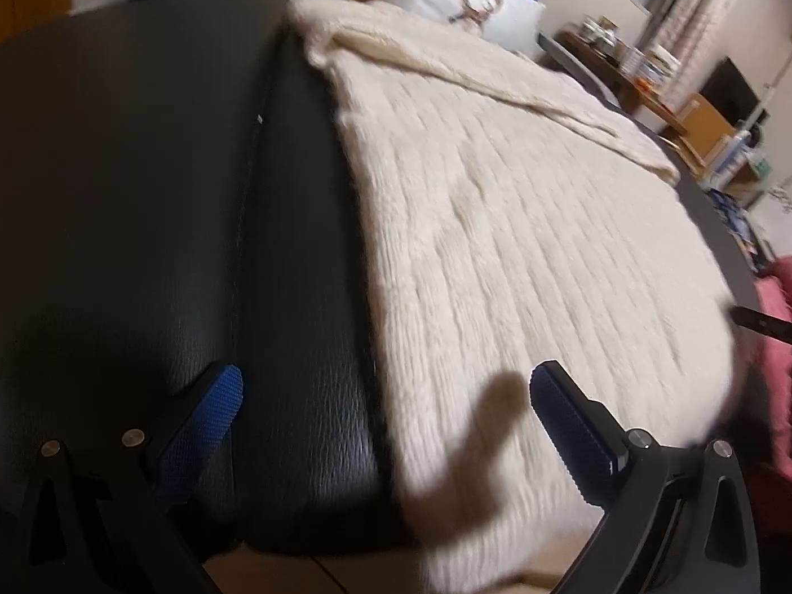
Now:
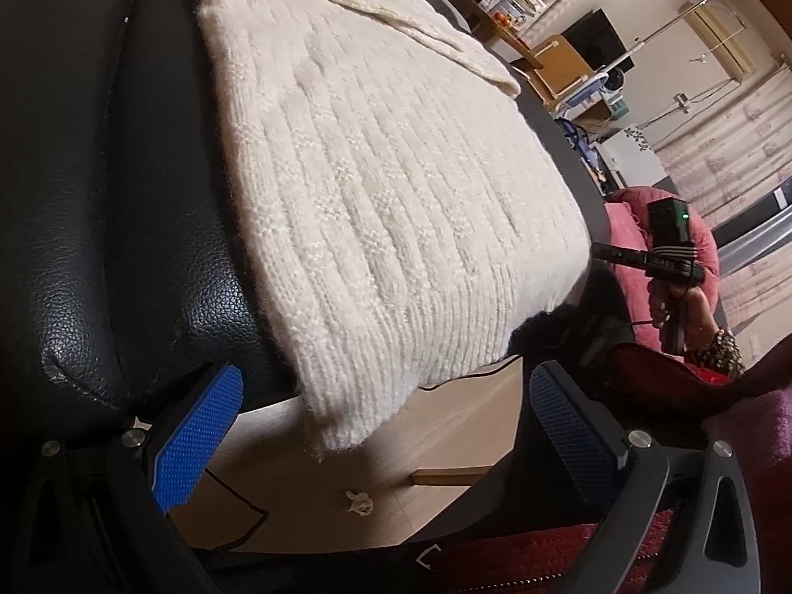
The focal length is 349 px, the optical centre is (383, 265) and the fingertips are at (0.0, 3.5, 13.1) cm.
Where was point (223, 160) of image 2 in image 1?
[368, 323]
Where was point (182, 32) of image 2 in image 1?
[321, 144]
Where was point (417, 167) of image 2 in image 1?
[586, 312]
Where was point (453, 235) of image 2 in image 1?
[615, 393]
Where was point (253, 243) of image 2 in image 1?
[395, 433]
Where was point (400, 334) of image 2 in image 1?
[539, 510]
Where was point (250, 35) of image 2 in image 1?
[396, 154]
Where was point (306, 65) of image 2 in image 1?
[463, 188]
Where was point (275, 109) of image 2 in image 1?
[430, 254]
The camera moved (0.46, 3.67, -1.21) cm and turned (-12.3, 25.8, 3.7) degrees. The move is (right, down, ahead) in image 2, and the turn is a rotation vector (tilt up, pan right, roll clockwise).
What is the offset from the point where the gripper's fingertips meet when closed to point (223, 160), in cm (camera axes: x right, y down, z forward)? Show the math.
Same point in image 1: (368, 323)
Lens distortion: too large to triangulate
Depth ~ 12.4 cm
Right of the camera ~ -6.4 cm
Down from the camera ~ -4.2 cm
From the fingertips = (right, down, depth) - fingertips = (-6.4, -4.2, 12.4) - (0.0, 3.5, 13.1) = (-6.4, -7.7, -0.7) cm
Between the fingers? no
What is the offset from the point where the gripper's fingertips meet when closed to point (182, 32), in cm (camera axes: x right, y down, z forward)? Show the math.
Same point in image 1: (321, 144)
Lens distortion: too large to triangulate
Depth ~ 14.1 cm
Right of the camera ~ -11.5 cm
Down from the camera ~ -13.4 cm
From the fingertips = (right, down, depth) - fingertips = (-11.5, -13.4, 14.1) - (0.0, 3.5, 13.1) = (-11.5, -16.9, 1.0) cm
Between the fingers? no
